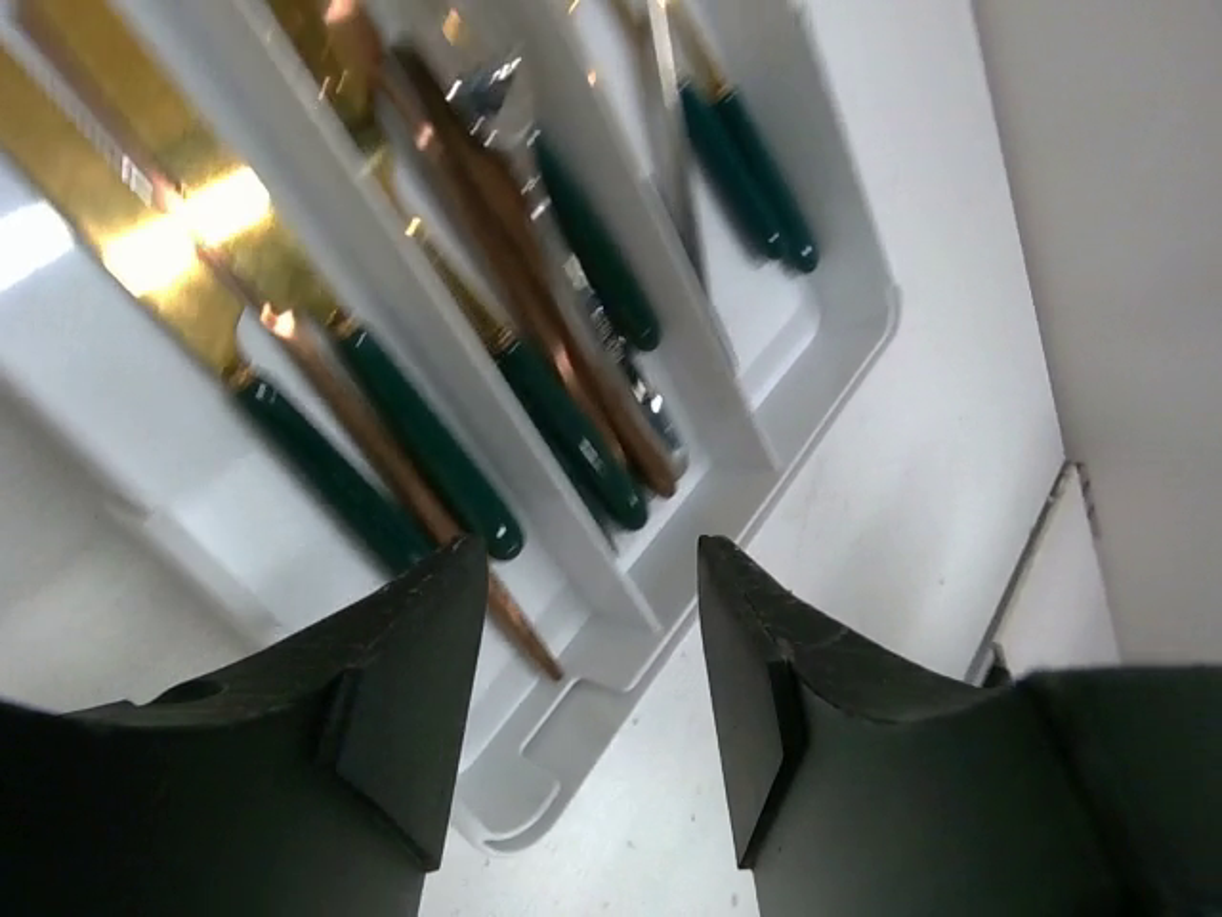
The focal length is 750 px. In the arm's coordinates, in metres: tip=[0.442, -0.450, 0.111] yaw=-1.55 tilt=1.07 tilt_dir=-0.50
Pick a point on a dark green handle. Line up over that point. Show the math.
Dark green handle: pixel (422, 434)
Where the gripper would land: (410, 525)
Offset right in the image ≈ 0.003 m
Offset up in the image ≈ 0.025 m
Image right, in the arm's axes = (cos(yaw), sin(yaw)) = (cos(-1.55), sin(-1.55)) = (0.021, -1.000)
Image up, in the arm's axes = (-sin(yaw), cos(yaw)) = (1.000, 0.021)
Move = offset right * image right + offset up * image up = 0.003 * (0.021, -1.000) + 0.025 * (1.000, 0.021) = (0.025, -0.002) m
Target = tip + move = (0.442, -0.450) + (0.025, -0.002) = (0.467, -0.452) m
Distance to move = sqrt(0.025^2 + (-0.002)^2) = 0.025 m
Lined up already (within 0.02 m)? 0.025 >= 0.02, so no
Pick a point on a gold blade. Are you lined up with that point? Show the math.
Gold blade: pixel (142, 247)
Where the gripper would land: (410, 525)
Offset right in the image ≈ -0.063 m
Offset up in the image ≈ 0.065 m
Image right, in the arm's axes = (cos(yaw), sin(yaw)) = (cos(-1.55), sin(-1.55)) = (0.021, -1.000)
Image up, in the arm's axes = (-sin(yaw), cos(yaw)) = (1.000, 0.021)
Move = offset right * image right + offset up * image up = -0.063 * (0.021, -1.000) + 0.065 * (1.000, 0.021) = (0.064, 0.064) m
Target = tip + move = (0.442, -0.450) + (0.064, 0.064) = (0.506, -0.386) m
Distance to move = sqrt(0.064^2 + 0.064^2) = 0.091 m
Lined up (within 0.02 m)? 0.091 >= 0.02, so no
